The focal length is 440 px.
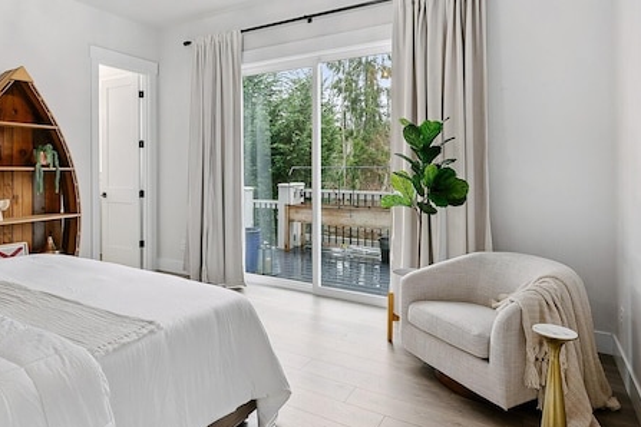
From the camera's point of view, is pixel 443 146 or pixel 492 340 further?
pixel 443 146

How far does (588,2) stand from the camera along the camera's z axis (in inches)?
122

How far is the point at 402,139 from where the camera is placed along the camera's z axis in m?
3.56

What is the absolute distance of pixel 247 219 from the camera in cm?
462

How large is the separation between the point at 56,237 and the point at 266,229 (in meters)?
2.00

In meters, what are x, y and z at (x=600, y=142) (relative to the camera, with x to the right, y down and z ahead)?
(1.82, -0.48, 3.12)

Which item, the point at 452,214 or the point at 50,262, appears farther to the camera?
the point at 452,214

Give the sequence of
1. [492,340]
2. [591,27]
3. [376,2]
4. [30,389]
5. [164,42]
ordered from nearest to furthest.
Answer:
[30,389]
[492,340]
[591,27]
[376,2]
[164,42]

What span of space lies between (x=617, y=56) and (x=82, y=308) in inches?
130

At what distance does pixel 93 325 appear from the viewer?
4.82 feet

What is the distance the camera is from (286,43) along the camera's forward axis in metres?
4.14

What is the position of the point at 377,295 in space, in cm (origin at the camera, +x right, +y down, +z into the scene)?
(49, 73, 406)

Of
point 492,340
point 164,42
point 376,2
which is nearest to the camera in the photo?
point 492,340

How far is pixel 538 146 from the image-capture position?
3295 millimetres

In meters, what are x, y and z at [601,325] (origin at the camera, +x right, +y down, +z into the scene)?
(1.84, 0.74, 3.22)

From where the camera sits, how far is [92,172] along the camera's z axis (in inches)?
164

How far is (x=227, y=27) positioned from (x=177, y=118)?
1.14 m

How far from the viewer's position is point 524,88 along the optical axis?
3.30 m

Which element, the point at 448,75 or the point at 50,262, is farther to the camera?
the point at 448,75

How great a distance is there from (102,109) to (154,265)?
2015 mm

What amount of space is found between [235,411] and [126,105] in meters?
4.10

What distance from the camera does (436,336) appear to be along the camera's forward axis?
2.55 metres

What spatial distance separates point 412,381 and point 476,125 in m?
1.87
